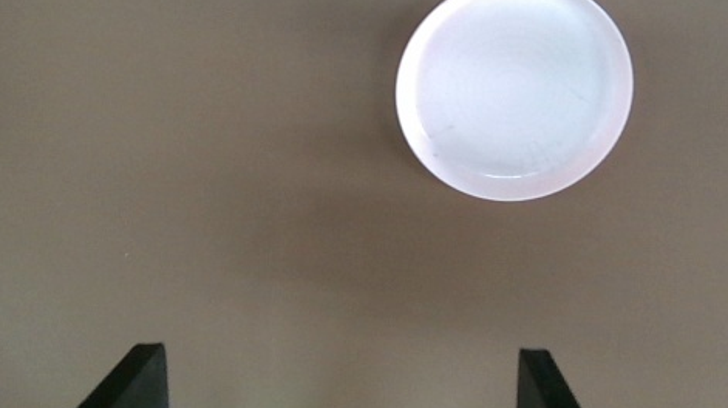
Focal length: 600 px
what in-plane offset gets the end effector aligned with the pink plate near (513,90) in the wrist cam view
A: left 11.8 centimetres / down 6.6 centimetres
B: right 11.8 centimetres / down 6.6 centimetres
C: left 11.8 centimetres / up 6.6 centimetres
D: right 11.8 centimetres / up 6.6 centimetres
=> D
Forward gap along the approach axis between gripper tips and the pink plate near (513,90)?
A: 87.8 centimetres
B: 54.3 centimetres
C: 33.6 centimetres
=> C
